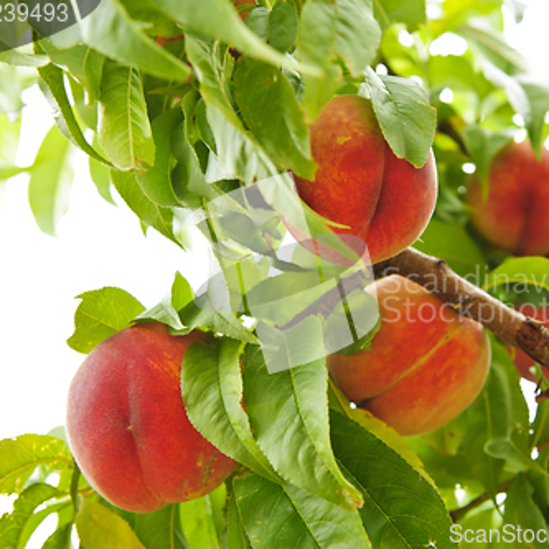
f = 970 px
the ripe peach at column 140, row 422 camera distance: 38.6 cm.
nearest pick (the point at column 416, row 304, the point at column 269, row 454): The point at column 269, row 454.
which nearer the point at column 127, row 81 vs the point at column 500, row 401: The point at column 127, row 81.
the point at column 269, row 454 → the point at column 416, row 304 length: 15.3 cm.
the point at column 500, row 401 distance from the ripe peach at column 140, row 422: 22.4 cm.
